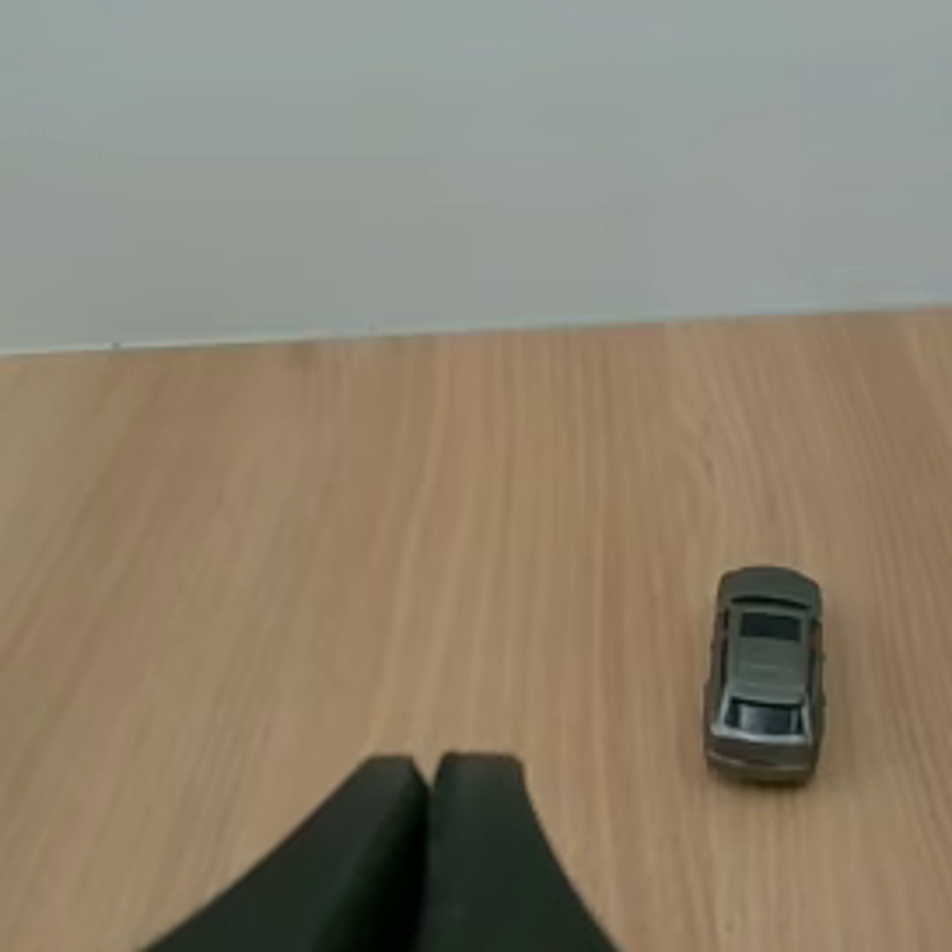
the toy car span across	0.9 inches
range to the toy car	11.6 inches
